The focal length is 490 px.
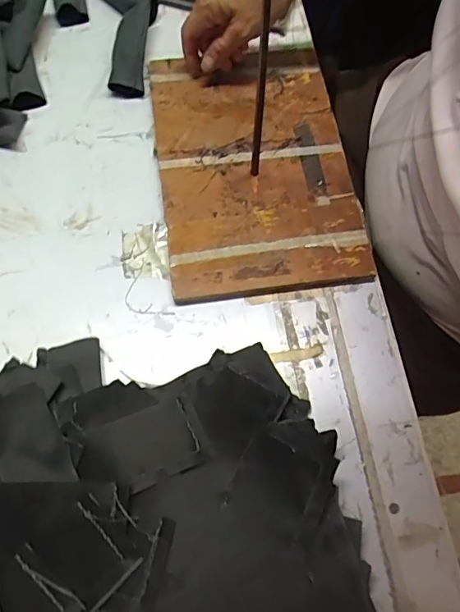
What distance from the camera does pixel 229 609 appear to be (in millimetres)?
281

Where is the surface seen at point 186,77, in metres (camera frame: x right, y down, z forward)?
(-0.044, -0.235, 0.499)

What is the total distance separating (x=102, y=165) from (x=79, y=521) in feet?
1.060

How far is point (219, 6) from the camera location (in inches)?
16.84

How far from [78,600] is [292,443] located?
160 millimetres

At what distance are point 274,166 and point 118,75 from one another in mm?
180

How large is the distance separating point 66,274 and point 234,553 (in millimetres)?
265

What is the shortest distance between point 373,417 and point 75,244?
0.975ft

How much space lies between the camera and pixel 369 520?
0.359m

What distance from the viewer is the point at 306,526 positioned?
1.014 feet

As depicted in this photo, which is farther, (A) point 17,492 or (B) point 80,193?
(B) point 80,193

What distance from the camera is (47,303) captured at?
41.4 centimetres

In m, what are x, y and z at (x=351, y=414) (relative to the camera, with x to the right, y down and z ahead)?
(0.097, 0.087, 0.390)

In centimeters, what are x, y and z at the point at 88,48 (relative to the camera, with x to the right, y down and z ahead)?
(-15.2, -27.7, 52.3)

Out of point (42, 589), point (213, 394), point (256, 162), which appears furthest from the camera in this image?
point (256, 162)

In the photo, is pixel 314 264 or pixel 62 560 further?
pixel 314 264

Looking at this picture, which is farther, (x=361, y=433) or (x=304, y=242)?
(x=304, y=242)

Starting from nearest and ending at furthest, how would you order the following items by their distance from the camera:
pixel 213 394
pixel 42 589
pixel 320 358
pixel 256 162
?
pixel 42 589, pixel 213 394, pixel 320 358, pixel 256 162

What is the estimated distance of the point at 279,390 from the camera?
1.235ft

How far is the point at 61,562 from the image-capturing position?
0.291m

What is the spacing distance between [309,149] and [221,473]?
31.3 cm

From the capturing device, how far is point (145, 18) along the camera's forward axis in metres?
0.507

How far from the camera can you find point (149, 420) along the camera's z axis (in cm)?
34.6
